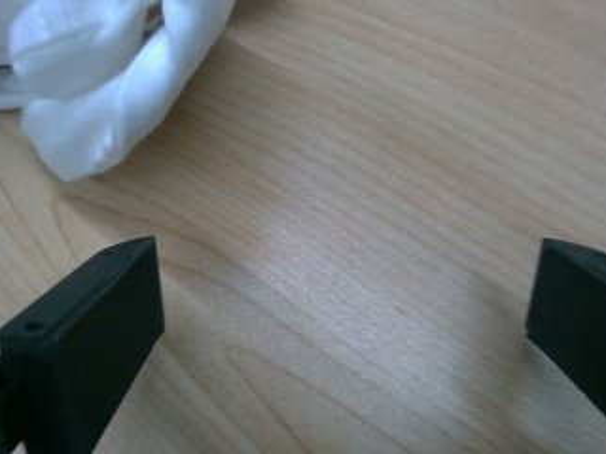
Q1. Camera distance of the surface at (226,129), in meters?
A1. It's about 0.129 meters away.

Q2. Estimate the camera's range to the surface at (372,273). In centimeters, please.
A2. Roughly 10.9 centimeters from the viewpoint.

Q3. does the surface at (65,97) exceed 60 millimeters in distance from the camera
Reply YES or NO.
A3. YES.

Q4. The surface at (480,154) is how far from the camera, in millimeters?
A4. Somewhere near 125 millimeters.

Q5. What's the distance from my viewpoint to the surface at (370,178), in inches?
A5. Looks like 4.8 inches.

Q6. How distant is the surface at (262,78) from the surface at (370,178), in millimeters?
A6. I get 51 millimeters.

